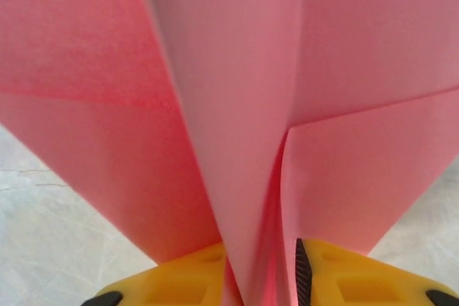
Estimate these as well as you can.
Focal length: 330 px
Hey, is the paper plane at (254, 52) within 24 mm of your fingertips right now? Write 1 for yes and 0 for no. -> 0
